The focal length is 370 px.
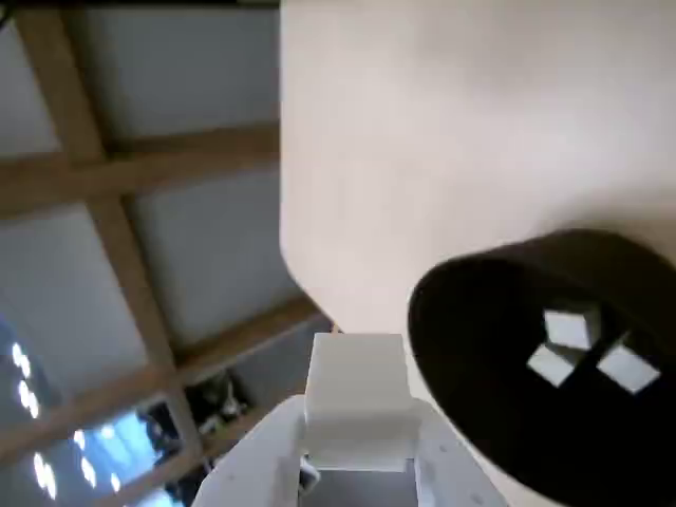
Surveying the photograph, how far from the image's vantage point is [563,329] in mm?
214

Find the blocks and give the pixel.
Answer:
(358,415)

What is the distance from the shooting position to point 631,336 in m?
0.19

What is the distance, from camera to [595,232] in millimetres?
189

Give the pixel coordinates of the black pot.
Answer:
(475,424)

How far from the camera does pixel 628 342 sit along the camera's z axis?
19.1 centimetres

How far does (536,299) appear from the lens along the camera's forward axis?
9.33 inches
